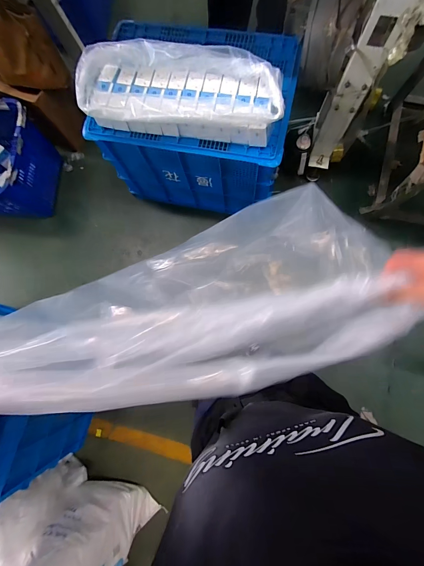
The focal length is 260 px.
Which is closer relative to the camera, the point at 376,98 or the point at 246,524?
the point at 246,524

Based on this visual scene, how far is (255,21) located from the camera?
153.9 centimetres

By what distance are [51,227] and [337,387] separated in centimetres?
181.6

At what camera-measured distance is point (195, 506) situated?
21.7 centimetres

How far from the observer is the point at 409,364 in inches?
51.32

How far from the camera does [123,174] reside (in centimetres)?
132.2

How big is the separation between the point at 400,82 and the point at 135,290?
1801mm

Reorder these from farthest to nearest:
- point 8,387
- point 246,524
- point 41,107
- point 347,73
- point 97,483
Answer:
point 41,107 → point 97,483 → point 347,73 → point 8,387 → point 246,524

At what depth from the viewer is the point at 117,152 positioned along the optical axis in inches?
44.75

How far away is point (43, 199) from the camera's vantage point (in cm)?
145.4

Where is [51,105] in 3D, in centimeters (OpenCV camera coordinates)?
(-82.4, -91.2, 134.2)

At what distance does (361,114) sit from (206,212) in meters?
0.84

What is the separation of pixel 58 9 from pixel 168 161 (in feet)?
3.11

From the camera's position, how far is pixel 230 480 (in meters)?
0.23

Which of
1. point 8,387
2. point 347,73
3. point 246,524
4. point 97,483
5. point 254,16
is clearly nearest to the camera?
point 246,524

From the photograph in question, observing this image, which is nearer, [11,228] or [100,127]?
[100,127]

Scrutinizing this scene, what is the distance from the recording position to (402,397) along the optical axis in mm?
1279

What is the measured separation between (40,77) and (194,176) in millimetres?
875

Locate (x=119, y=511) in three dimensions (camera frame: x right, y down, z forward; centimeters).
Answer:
(-38.1, 93.9, 108.9)

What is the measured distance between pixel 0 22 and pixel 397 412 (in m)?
2.43

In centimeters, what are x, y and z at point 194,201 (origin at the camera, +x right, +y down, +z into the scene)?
(-9.7, -44.7, 143.2)

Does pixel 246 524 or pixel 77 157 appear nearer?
pixel 246 524

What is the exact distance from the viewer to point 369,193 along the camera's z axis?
54.27 inches
